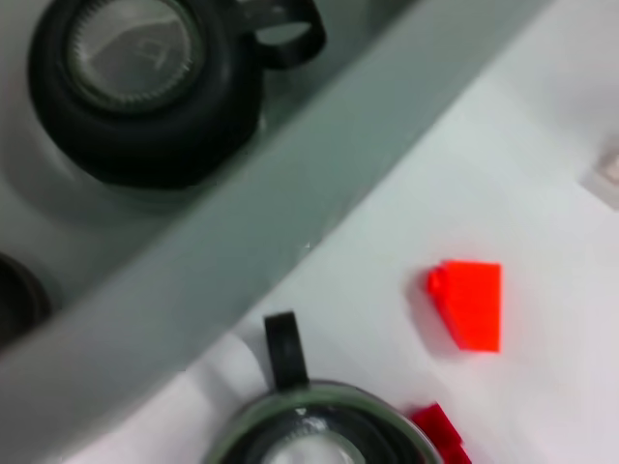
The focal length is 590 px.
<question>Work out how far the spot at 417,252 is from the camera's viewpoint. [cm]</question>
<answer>22.0cm</answer>
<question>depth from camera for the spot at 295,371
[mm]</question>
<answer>203mm</answer>
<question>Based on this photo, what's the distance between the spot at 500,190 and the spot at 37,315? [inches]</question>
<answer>6.6in</answer>
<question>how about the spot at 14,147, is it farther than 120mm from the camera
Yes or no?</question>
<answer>Yes</answer>
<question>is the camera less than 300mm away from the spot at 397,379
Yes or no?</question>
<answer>Yes</answer>
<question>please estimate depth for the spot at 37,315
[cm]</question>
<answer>18.2cm</answer>
